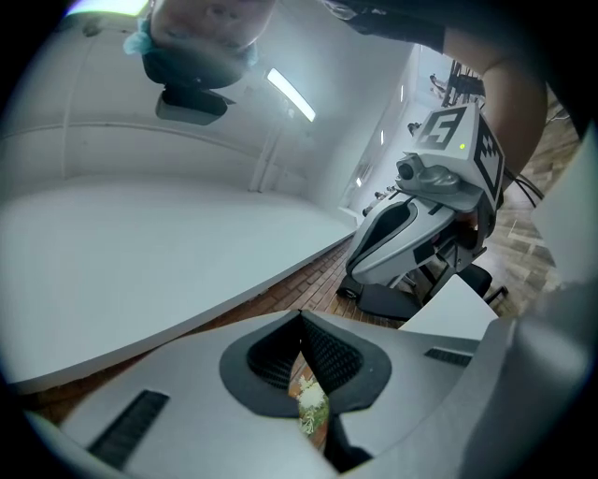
From where the camera is, is pixel (285, 172) the more distant one compared to pixel (233, 303)?

Yes

How far is pixel (303, 137) from where the picture was taken? Reply in plain English.

Its depth is about 2.38 m.

I'm trying to figure out if pixel (348, 214) or pixel (180, 171) is closer to the camera. Which? Reply in plain English.

pixel (180, 171)

